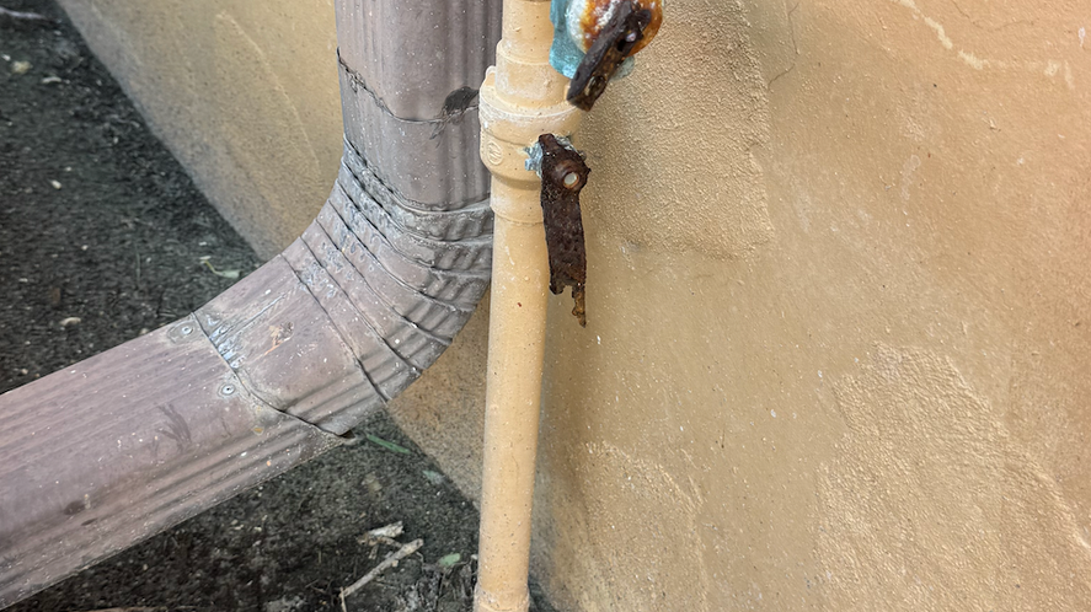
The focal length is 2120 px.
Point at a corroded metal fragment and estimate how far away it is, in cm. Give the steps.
Pixel: (563, 216)
Edge pixels: (551, 133), (581, 323)
Span in the image = sqrt((581 - 551)**2 + (323 - 133)**2) = 192 px
Real span ~ 7.6 cm
Depth = focal length * real span / span in the image = 2120 * 7.6 / 192 = 83.9 cm
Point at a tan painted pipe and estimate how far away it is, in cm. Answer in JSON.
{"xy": [527, 76], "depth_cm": 85.8}
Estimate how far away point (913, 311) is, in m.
0.804
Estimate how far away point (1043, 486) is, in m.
0.765
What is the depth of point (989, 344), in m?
0.772
